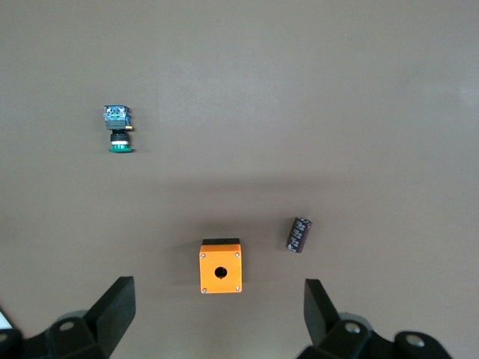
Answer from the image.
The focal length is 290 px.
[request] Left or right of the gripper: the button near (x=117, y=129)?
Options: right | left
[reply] left
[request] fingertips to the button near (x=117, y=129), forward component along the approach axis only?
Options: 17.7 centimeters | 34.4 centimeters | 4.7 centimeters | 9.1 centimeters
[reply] 34.4 centimeters
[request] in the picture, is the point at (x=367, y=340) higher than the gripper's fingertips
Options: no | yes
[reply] no
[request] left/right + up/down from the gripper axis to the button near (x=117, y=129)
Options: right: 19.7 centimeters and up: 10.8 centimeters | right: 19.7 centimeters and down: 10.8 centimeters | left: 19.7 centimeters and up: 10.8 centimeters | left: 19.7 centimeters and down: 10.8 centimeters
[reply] left: 19.7 centimeters and up: 10.8 centimeters
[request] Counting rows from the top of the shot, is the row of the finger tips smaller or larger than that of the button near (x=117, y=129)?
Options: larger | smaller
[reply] larger
